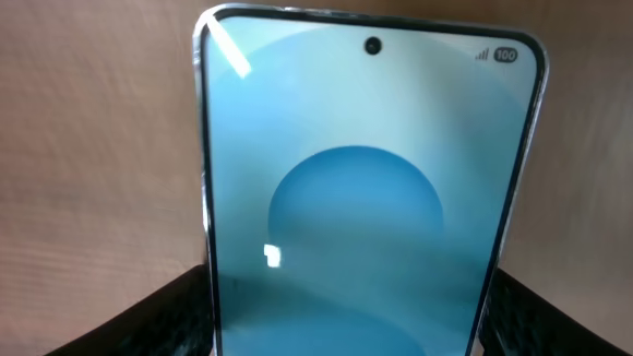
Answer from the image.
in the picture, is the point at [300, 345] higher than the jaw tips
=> No.
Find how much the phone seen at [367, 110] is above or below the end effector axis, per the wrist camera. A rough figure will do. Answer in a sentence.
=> In the wrist camera image, the vertical offset of the phone from the gripper's pointing line is 0.05m up.
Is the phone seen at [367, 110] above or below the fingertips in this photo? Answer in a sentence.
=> In the photo, the phone seen at [367, 110] is above the fingertips.
